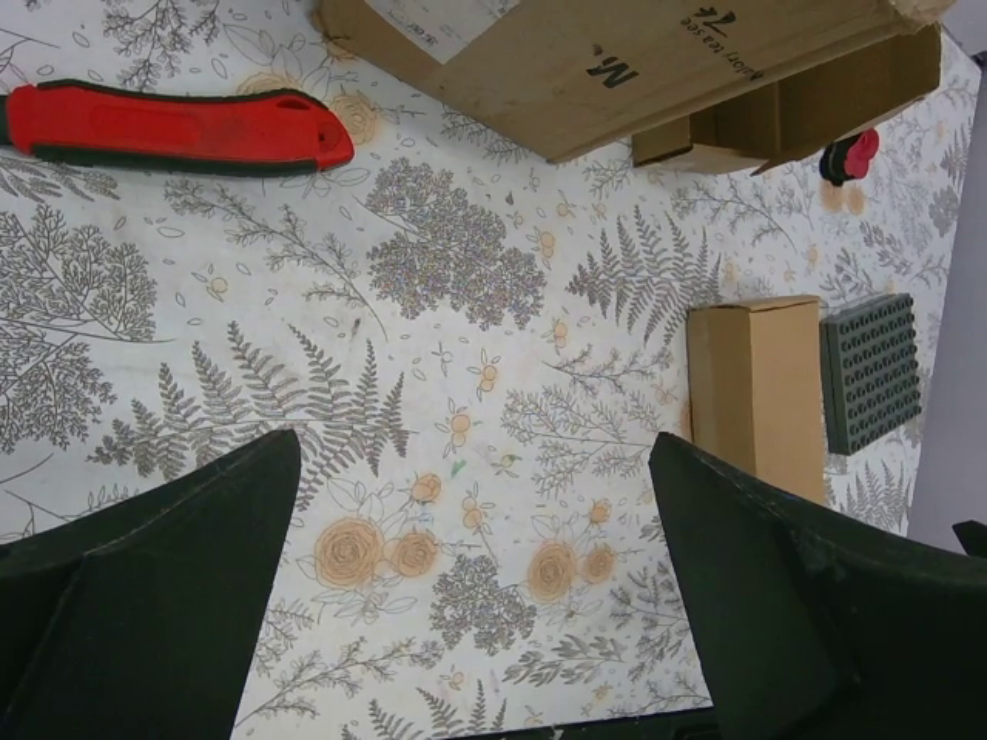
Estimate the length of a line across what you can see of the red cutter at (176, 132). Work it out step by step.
Actual size ≈ 3.2 cm
Edge pixels: (175, 169), (178, 96)
Size in the image = √((178 - 175)² + (169 - 96)²) = 73 px
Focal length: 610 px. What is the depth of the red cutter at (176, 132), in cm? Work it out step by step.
Depth = focal length × actual size / size in the image = 610 × 3.2 / 73 = 26.7 cm
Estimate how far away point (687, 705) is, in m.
0.492
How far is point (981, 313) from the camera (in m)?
0.681
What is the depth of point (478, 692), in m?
0.388
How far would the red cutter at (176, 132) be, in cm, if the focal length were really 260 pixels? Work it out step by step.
Depth = focal length × actual size / size in the image = 260 × 3.2 / 73 = 11.4 cm
